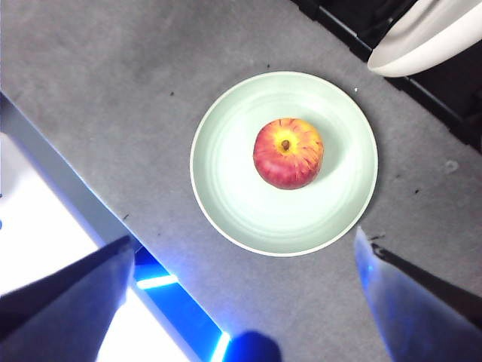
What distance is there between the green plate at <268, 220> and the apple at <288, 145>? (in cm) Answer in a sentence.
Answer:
The Euclidean distance from the green plate at <268, 220> to the apple at <288, 145> measures 9.8cm.
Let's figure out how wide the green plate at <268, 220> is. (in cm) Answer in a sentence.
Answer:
The green plate at <268, 220> has a width of 19.9cm.
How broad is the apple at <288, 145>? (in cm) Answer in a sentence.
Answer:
The apple at <288, 145> is roughly 6.6cm across.
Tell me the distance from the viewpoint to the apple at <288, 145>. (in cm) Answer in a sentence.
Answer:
The apple at <288, 145> is at a depth of 32.2cm.
